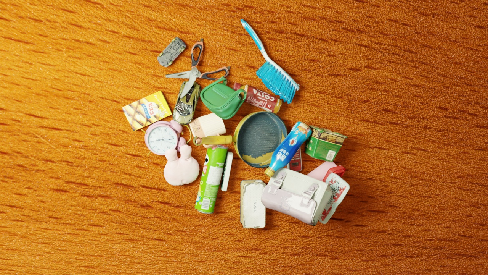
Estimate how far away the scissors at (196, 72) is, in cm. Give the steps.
Edge pixels: (165, 76), (203, 39)
True size across the line of sight ≈ 17.5 cm
Size in pixels = √((203 − 165)² + (76 − 39)²) = 53 px
Focal length ≈ 350 px
Distance from the camera = focal length × true size ÷ size in pixels = 350 × 17.5 ÷ 53 = 115.6 cm
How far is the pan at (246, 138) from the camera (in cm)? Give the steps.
Edge pixels: (197, 138), (284, 138)
True size across the line of sight ≈ 28.8 cm
Size in pixels = 284 − 197 = 87 px
Distance from the camera = focal length × true size ÷ size in pixels = 350 × 28.8 ÷ 87 = 115.9 cm
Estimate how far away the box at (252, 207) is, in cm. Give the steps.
Edge pixels: (252, 179), (252, 228)
True size across the line of sight ≈ 17.4 cm
Size in pixels = 228 − 179 = 49 px
Distance from the camera = focal length × true size ÷ size in pixels = 350 × 17.4 ÷ 49 = 124.3 cm
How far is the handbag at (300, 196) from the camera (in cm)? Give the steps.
Edge pixels: (266, 185), (324, 207)
True size across the line of sight ≈ 20.9 cm
Size in pixels = √((324 − 266)² + (207 − 185)²) = 62 px
Distance from the camera = focal length × true size ÷ size in pixels = 350 × 20.9 ÷ 62 = 118.0 cm
